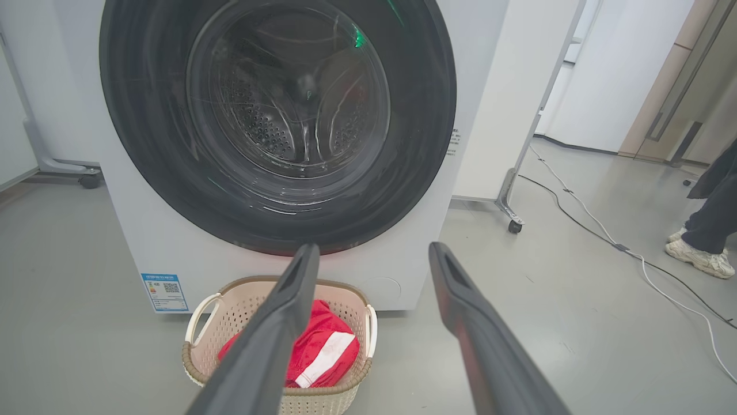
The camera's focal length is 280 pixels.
1. How far is pixel (174, 395) from me, looking through this camera (cm)? Answer in a sentence.
The distance between the lens and pixel (174, 395) is 47.2 cm.
2. what is distance of pixel (65, 194) to the camera
In cm, please. Answer in a sentence.
Pixel (65, 194) has a depth from the camera of 84.7 cm.
3. Estimate depth: pixel (151, 31). In cm, please. Answer in a sentence.
The range from the camera to pixel (151, 31) is 32.2 cm.
4. What's the camera depth reading for pixel (336, 315) (cm)? Answer in a sentence.
In camera coordinates, pixel (336, 315) has a depth of 53.0 cm.
5. For this image, is pixel (310, 351) less than 90 cm away from the camera?
yes
